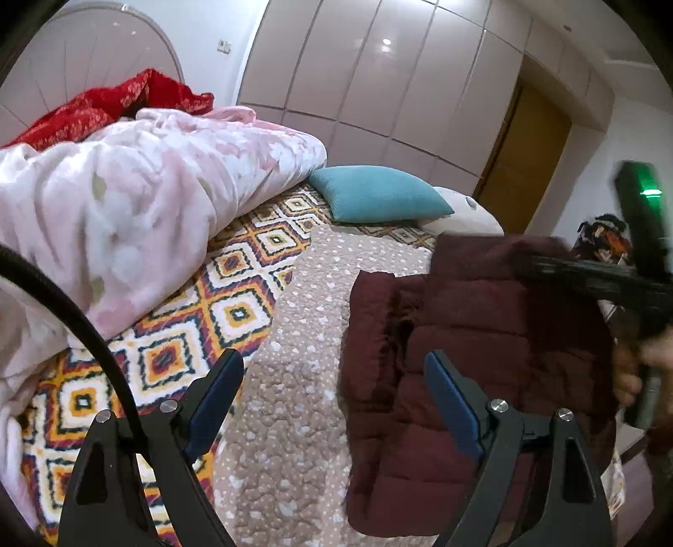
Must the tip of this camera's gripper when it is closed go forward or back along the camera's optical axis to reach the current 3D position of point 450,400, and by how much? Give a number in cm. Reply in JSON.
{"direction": "back", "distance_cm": 4.6}

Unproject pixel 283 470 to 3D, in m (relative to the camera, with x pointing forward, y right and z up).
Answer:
(0.210, -0.053, -0.195)

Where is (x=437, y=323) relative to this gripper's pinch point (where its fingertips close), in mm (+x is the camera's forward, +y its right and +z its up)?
(79, 89, -2)

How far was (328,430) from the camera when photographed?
0.862 feet

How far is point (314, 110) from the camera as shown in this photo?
167.0 centimetres

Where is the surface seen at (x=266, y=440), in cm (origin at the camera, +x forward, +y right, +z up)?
(23.3, -7.3, -17.1)

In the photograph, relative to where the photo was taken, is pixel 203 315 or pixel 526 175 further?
pixel 526 175

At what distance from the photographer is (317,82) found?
1524mm

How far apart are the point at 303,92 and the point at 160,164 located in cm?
181.0

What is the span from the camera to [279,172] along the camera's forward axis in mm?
632

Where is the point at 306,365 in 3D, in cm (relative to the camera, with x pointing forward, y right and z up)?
(33.0, -3.7, -11.3)

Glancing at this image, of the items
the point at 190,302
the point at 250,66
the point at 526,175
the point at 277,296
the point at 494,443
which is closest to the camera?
the point at 494,443

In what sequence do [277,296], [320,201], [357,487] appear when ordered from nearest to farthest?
[357,487] < [277,296] < [320,201]

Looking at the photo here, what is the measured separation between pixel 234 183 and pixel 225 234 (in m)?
0.135

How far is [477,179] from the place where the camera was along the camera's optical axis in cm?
184.2

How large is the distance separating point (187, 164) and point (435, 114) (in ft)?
6.388

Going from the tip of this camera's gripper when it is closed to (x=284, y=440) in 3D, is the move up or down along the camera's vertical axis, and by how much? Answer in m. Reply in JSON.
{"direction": "down", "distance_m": 0.139}

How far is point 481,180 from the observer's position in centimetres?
237.8

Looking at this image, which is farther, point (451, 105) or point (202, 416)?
point (451, 105)

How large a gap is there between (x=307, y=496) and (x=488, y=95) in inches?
95.24

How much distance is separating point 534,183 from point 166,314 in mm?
3488

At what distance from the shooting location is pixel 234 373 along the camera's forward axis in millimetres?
102

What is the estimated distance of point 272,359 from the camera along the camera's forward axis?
320mm

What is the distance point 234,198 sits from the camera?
45.2 cm

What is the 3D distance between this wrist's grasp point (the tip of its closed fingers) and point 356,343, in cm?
19.7

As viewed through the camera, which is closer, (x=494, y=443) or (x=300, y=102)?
(x=494, y=443)

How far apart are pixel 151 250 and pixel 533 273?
429 millimetres
